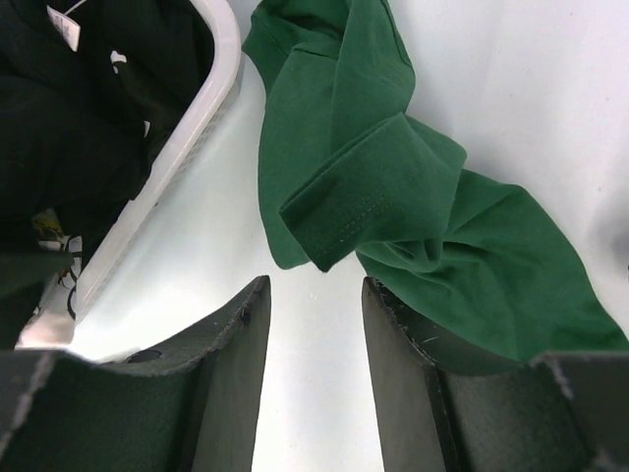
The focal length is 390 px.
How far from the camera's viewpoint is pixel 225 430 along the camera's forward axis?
7.9 centimetres

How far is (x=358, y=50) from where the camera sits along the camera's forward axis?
17.7 cm

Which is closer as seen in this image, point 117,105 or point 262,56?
point 117,105

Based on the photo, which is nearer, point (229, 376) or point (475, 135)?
point (229, 376)

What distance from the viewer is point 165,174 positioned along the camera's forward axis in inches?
8.67

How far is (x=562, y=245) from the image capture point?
0.801ft

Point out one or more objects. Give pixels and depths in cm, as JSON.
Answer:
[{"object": "black t-shirts", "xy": [88, 118], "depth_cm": 19.5}, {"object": "basket", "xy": [187, 118], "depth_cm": 21.4}, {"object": "twisted green shirt", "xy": [393, 197], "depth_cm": 14.1}]

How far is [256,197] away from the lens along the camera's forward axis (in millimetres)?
319

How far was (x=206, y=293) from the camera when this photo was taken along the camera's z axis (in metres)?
0.344

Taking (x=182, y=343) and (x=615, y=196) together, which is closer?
(x=182, y=343)

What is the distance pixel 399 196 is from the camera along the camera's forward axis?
0.466ft

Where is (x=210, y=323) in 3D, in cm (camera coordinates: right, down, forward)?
(-2.7, 2.1, 9.6)

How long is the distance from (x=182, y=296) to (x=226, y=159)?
0.131 metres

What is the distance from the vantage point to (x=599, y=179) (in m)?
0.264

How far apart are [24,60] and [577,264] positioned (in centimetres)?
34.7

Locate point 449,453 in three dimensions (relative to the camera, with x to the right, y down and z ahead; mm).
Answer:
(20, 34, 60)

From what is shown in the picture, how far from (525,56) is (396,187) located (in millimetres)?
197

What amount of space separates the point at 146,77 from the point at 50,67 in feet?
0.153
